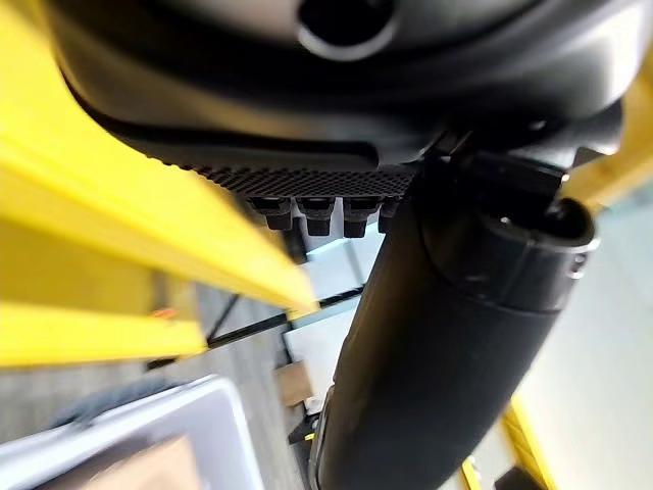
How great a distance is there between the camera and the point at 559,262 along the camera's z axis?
0.050 meters

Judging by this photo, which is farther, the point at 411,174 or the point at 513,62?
the point at 411,174

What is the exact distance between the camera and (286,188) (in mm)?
84

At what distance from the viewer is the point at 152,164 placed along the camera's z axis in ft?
0.979

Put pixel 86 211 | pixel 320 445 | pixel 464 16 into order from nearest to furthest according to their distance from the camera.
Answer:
pixel 464 16 → pixel 320 445 → pixel 86 211

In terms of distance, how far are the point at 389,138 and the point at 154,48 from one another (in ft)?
0.119

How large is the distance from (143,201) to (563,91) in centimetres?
30.6

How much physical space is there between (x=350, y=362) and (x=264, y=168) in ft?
0.158

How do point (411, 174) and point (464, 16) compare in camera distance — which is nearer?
point (464, 16)

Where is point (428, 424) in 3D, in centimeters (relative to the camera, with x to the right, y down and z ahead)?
(1.9, 3.7, 6.8)

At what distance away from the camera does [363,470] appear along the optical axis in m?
0.078

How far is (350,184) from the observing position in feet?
0.254

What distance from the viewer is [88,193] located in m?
0.222

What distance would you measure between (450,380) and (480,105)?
5.0 centimetres

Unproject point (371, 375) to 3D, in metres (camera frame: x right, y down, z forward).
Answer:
(0.007, 0.026, 0.068)

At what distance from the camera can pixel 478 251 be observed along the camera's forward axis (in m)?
0.051

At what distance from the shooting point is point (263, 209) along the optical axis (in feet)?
0.392

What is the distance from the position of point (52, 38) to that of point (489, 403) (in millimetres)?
97

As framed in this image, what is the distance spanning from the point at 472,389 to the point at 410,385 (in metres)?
0.012

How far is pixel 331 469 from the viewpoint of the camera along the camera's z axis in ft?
0.274

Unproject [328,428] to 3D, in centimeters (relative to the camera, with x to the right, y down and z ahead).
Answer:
(-0.4, 4.8, 8.6)

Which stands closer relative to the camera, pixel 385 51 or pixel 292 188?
pixel 385 51

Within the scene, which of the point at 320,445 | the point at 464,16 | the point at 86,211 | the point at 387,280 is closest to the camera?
the point at 464,16
